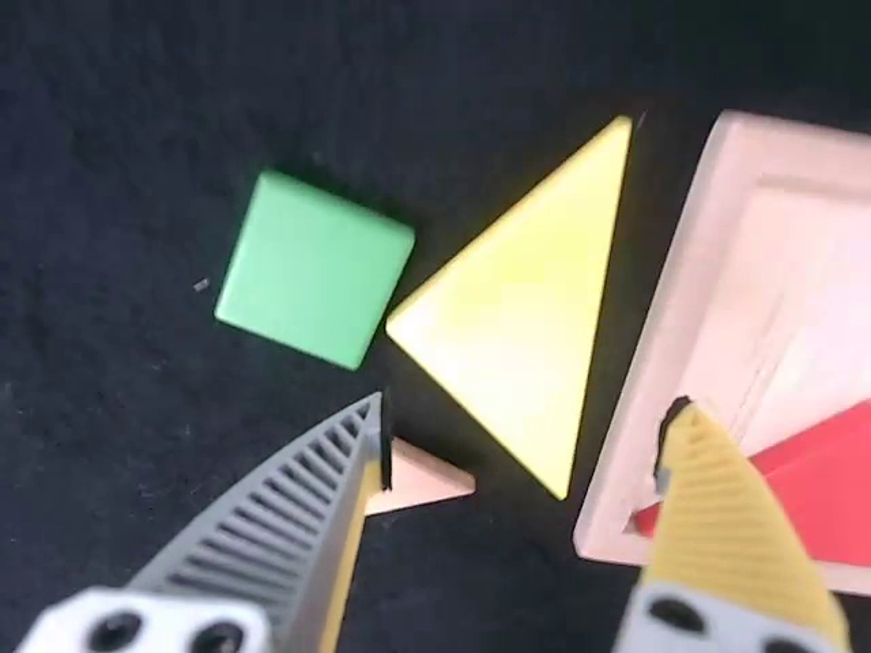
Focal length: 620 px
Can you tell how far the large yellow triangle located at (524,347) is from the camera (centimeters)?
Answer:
14.9 centimeters, roughly.
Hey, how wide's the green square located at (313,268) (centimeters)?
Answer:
Approximately 3.5 centimeters.
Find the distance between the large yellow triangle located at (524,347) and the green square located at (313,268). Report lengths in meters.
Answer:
It comes to 0.053 meters.
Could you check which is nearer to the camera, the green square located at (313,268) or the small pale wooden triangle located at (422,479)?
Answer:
It's the green square.
